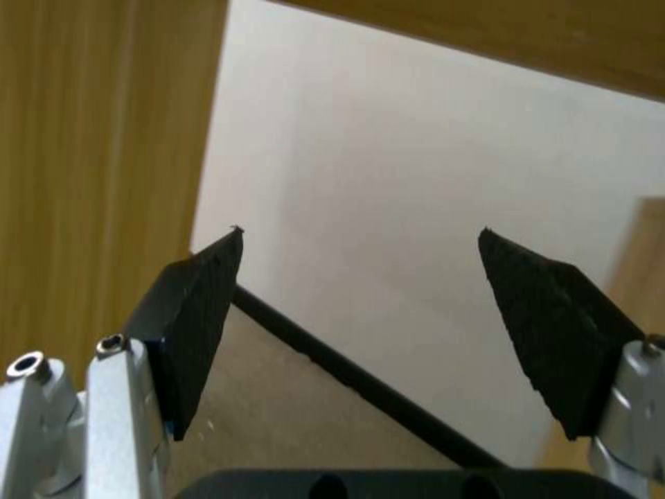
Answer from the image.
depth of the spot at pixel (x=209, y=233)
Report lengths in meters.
Around 0.935 meters.
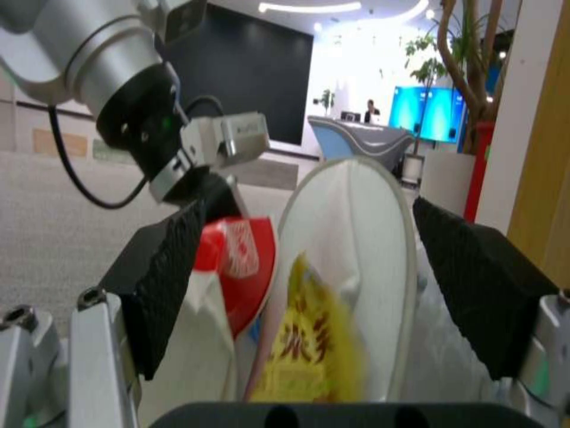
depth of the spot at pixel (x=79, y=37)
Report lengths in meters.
Around 0.191 meters.
